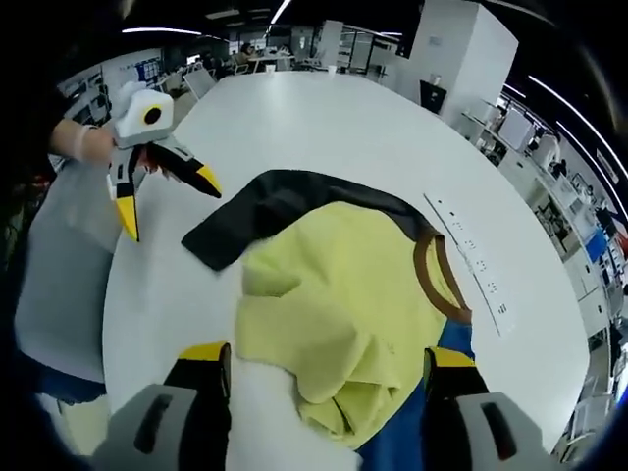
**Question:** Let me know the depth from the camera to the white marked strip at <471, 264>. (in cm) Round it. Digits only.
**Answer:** 28

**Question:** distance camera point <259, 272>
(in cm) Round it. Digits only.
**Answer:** 20

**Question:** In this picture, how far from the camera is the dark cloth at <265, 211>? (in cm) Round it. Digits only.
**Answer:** 25

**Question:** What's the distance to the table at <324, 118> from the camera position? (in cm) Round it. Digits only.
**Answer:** 51

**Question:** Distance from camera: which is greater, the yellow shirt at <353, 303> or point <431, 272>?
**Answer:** point <431, 272>

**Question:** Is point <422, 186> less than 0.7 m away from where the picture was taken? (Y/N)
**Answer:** Y

